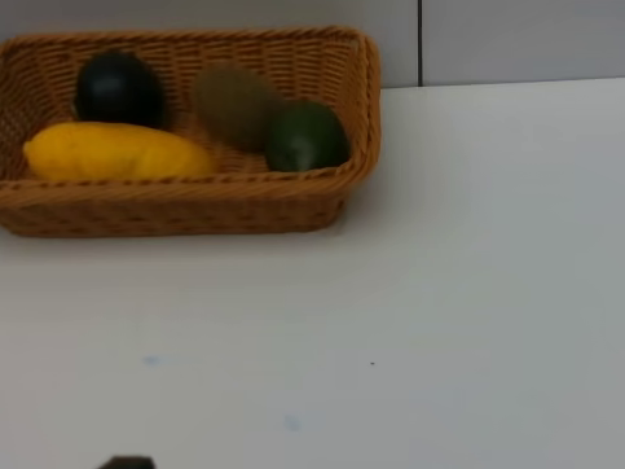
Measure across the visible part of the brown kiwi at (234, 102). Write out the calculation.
Physical span ~ 5.2 cm
Endpoints: (218, 138), (248, 72)
Span in the image = sqrt((248 - 218)**2 + (138 - 72)**2) = 72 px
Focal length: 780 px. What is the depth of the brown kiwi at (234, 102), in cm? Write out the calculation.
Depth = focal length * physical span / span in the image = 780 * 5.2 / 72 = 56.3 cm
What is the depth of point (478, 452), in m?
0.396
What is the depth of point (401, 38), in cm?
61.6
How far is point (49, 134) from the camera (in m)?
0.484
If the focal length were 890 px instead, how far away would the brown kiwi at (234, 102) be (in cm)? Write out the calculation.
Depth = focal length * physical span / span in the image = 890 * 5.2 / 72 = 64.3 cm
